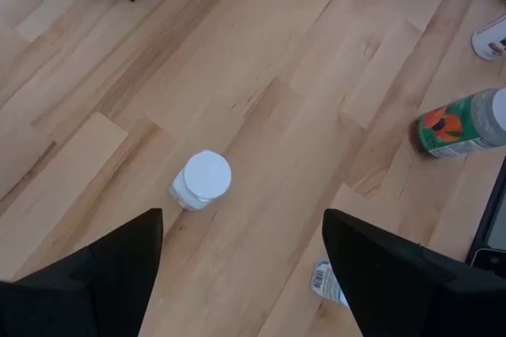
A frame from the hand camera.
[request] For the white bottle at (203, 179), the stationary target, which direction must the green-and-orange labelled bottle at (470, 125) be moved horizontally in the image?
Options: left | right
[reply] left
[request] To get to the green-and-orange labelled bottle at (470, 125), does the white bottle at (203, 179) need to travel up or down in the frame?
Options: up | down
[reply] up
